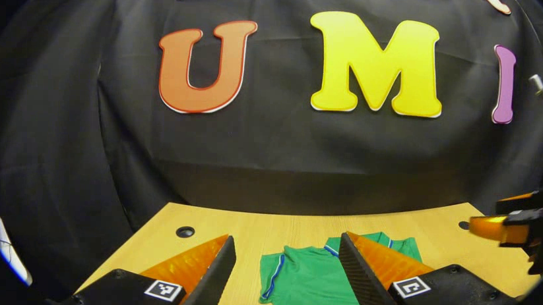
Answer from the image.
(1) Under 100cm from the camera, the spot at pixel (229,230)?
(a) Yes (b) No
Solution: (a) Yes
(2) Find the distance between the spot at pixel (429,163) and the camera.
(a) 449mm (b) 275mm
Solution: (a) 449mm
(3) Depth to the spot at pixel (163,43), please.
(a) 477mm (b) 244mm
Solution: (a) 477mm
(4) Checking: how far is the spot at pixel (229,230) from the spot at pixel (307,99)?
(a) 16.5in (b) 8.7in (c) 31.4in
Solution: (a) 16.5in
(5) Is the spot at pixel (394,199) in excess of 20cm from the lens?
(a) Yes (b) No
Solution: (a) Yes
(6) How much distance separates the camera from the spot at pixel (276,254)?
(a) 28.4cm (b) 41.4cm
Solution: (b) 41.4cm
